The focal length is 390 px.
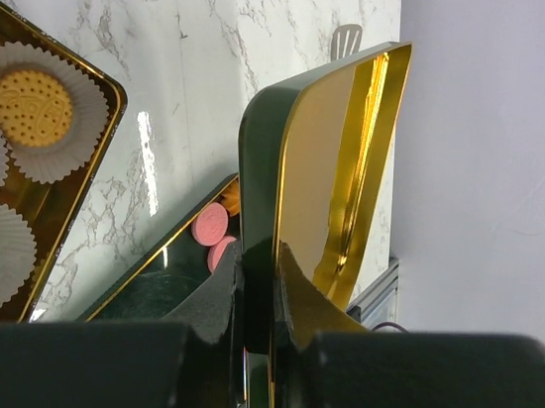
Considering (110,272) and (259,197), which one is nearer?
(259,197)

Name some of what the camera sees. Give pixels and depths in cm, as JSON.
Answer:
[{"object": "open tin", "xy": [43, 205], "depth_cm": 24.5}, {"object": "lid", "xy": [328, 178], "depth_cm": 23.1}, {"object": "orange cookies", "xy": [34, 108], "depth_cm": 24.0}]

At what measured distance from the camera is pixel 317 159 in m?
0.199

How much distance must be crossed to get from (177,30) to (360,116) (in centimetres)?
19.5

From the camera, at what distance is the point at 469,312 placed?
82.5 cm

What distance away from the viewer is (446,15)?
69.9 cm

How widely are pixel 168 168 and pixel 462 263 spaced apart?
680mm

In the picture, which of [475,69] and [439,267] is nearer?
[475,69]

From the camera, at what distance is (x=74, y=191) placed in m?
0.245

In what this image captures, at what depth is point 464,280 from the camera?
2.661 ft

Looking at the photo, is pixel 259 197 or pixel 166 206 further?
pixel 166 206

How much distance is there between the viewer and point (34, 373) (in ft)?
0.101

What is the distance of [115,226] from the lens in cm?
31.8

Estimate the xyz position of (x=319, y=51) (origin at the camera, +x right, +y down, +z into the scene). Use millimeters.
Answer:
(62, -203, 514)

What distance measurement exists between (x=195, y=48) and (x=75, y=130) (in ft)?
0.483

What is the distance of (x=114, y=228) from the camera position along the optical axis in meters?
0.317

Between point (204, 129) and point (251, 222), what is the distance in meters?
0.284

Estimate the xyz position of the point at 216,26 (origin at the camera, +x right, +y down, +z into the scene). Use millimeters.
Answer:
(-54, -171, 369)
